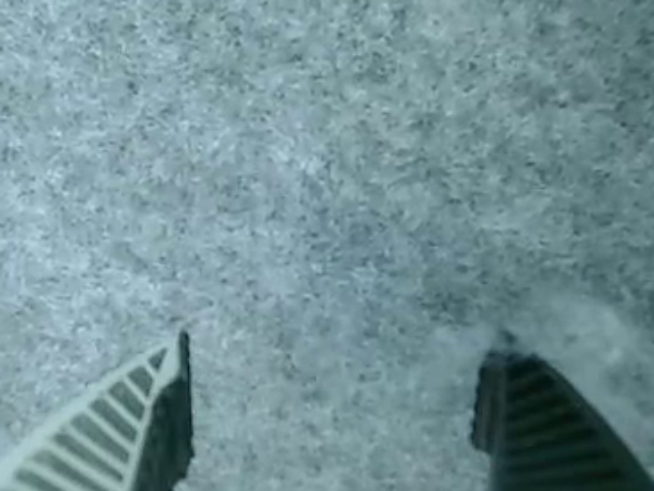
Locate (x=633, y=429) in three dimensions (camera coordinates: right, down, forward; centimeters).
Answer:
(6.5, 3.9, 17.9)

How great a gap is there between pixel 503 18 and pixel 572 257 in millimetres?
51

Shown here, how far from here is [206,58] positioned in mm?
165

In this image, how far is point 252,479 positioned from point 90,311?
0.169 feet

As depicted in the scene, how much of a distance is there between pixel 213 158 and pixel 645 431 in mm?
108

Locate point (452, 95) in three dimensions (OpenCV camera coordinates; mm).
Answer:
(26, -31, 167)

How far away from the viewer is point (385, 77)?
16.6cm

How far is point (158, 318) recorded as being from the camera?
0.173 m

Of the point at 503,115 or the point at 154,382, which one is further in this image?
the point at 503,115

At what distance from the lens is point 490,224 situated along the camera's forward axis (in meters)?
0.171

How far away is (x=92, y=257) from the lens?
17.0 cm

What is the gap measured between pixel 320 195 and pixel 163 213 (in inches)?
1.33

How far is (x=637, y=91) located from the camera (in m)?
0.168

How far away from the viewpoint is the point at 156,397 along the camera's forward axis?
0.109 m

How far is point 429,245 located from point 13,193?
3.52 inches

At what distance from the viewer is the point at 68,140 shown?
0.546 ft

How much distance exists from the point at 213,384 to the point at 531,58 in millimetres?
95

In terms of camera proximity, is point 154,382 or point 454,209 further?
point 454,209

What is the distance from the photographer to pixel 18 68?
0.164 meters

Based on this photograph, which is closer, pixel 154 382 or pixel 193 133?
pixel 154 382

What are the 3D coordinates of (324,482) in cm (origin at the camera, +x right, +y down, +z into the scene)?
(-0.1, 5.2, 17.9)
